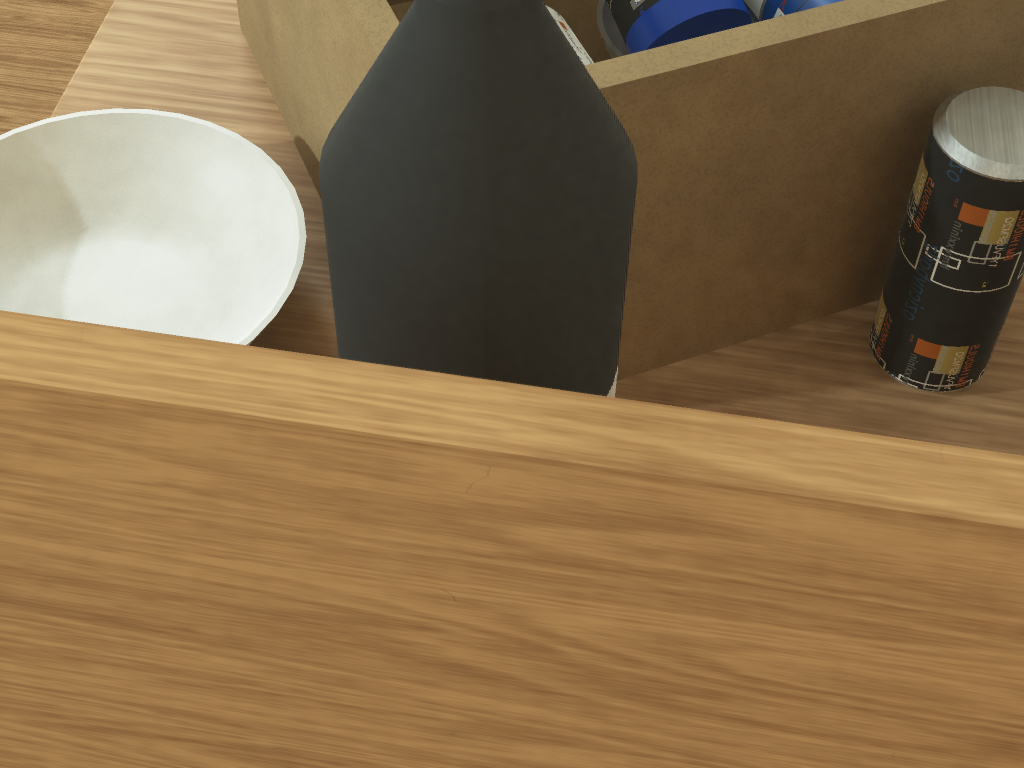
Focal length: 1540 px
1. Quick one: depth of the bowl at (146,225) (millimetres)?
about 728 mm
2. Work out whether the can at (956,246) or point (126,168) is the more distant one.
point (126,168)
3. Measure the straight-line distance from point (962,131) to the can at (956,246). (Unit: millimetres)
about 47 mm
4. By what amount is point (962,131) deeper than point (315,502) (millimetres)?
about 216 mm
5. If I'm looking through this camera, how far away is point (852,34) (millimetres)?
about 572 mm
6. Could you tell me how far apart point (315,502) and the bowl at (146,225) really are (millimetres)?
about 395 mm
